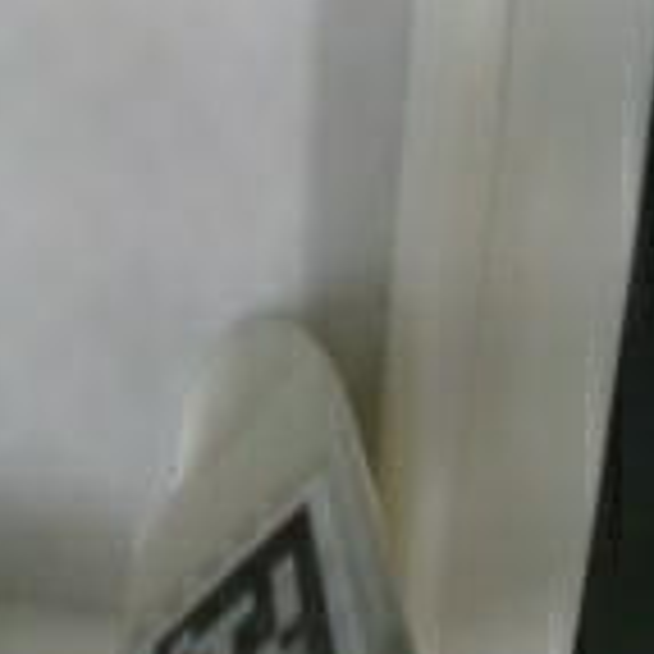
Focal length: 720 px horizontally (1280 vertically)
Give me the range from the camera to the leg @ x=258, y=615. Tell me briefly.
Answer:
Close to 0.075 metres.
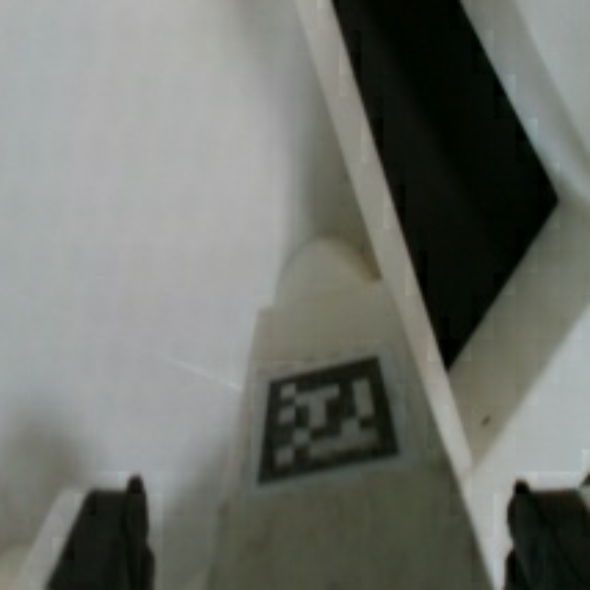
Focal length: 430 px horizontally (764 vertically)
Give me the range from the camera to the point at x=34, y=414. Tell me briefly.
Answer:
Close to 0.141 metres.
